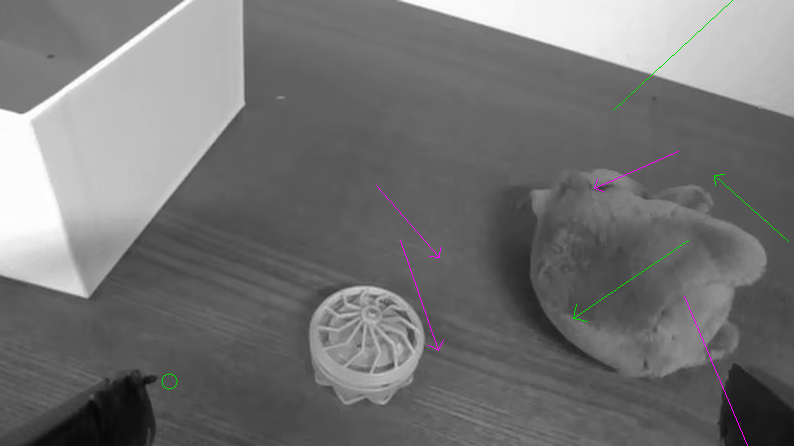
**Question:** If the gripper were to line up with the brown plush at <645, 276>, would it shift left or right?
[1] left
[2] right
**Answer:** [2] right

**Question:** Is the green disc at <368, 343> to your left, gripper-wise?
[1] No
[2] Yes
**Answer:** [2] Yes

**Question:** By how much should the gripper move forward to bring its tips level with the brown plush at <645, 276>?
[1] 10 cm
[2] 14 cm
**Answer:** [2] 14 cm

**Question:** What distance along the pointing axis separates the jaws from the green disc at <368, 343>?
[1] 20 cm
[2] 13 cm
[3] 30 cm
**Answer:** [2] 13 cm

